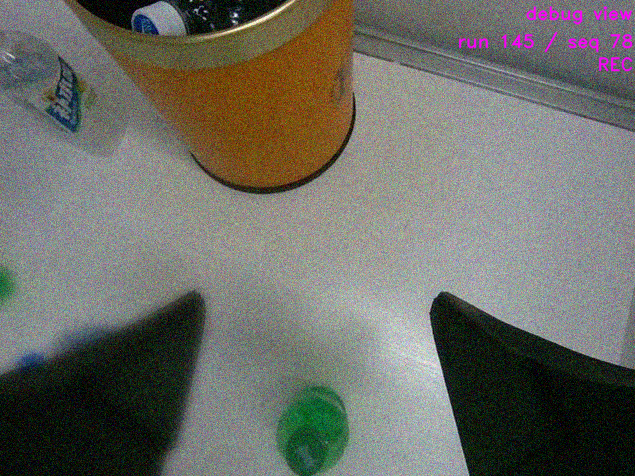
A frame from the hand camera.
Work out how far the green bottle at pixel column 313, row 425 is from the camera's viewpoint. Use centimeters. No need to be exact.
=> 31cm
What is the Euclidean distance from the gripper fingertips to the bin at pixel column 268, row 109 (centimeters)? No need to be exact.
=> 23cm
